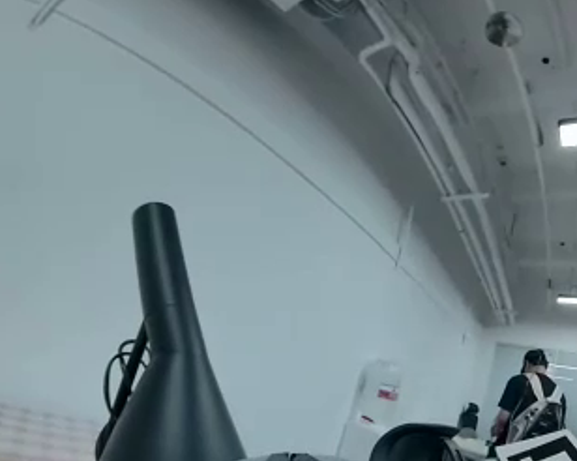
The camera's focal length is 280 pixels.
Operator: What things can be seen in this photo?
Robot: A black cone-shaped object with a tube, a cable, a white wall, ceiling pipes, lights, a round ceiling mirror, and a person with straps on their back.
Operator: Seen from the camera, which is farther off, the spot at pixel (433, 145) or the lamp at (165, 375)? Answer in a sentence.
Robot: Of the spot at pixel (433, 145) and the lamp at (165, 375), the more distant from the viewpoint is the spot at pixel (433, 145).
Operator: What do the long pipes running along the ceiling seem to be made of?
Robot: They seem to be made of metal, painted a light colour.
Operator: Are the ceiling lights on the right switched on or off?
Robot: The ceiling lights on the right are switched on.
